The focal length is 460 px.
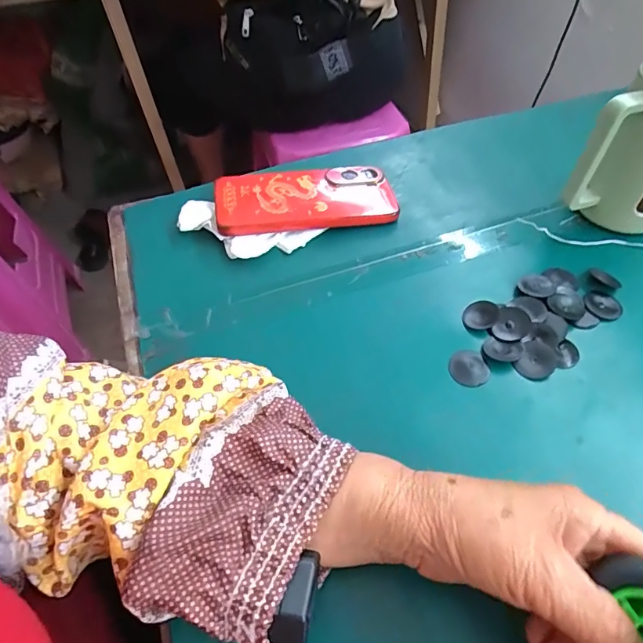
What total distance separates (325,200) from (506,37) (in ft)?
3.680

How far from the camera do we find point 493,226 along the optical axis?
414 millimetres

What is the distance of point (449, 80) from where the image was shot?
1.384m

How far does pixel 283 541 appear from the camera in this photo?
0.196 meters

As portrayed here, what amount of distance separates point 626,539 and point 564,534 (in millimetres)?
30

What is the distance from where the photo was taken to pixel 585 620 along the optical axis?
174 mm

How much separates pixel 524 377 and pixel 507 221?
166 mm

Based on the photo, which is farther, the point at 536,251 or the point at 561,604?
the point at 536,251

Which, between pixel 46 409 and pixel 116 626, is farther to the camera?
pixel 116 626

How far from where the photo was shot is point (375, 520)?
21.0 cm

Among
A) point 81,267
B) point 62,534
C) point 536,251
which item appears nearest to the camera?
point 62,534

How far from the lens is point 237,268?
0.381 meters

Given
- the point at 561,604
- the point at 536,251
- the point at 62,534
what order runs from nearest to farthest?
the point at 561,604, the point at 62,534, the point at 536,251

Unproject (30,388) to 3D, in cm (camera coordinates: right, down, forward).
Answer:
(-13.3, 3.1, 20.9)

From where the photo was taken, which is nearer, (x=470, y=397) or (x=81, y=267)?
(x=470, y=397)

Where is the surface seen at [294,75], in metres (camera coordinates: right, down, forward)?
(-0.049, -0.448, 0.830)

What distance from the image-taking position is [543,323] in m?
0.336

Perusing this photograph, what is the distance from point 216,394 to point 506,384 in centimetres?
20.6

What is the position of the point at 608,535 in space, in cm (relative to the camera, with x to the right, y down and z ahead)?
(12.6, 9.4, 19.9)

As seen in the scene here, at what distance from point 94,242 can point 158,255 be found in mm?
1043

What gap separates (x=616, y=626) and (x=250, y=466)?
0.523ft

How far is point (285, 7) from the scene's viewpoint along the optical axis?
2.183 ft

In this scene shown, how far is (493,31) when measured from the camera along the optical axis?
120.1 centimetres
